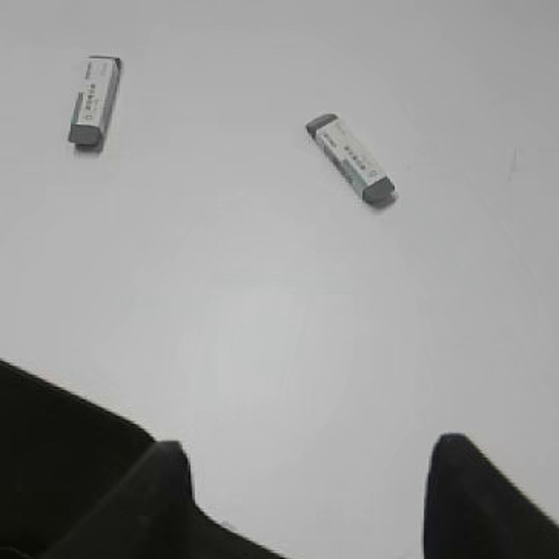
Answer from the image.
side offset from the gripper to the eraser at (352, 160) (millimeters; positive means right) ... 27
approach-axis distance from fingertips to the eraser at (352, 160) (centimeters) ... 30
